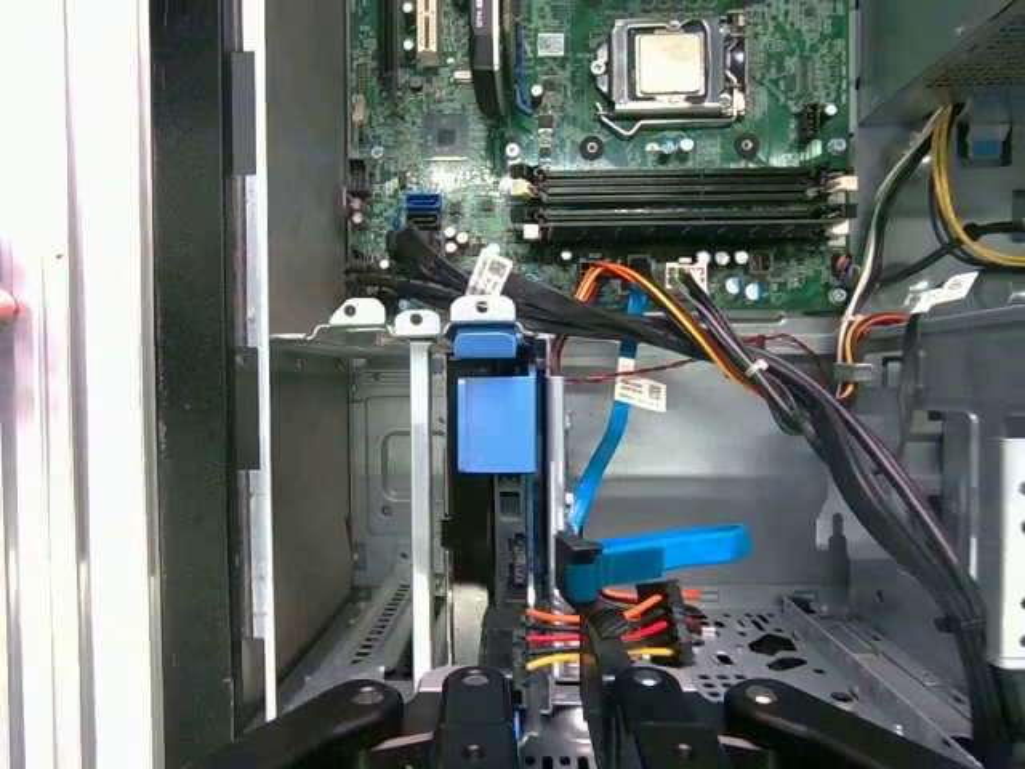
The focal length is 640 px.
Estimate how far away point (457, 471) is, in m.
0.178
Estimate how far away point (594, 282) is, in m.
0.278
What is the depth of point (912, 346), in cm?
24.3
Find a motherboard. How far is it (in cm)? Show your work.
Position in the image: (667, 136)
Opposite edges: (349, 156), (849, 156)
Size in pixels = 849 - 349 = 500 px
True size ~ 24.5 cm
Distance = focal length * true size / size in pixels = 640 * 24.5 / 500 = 31.4 cm
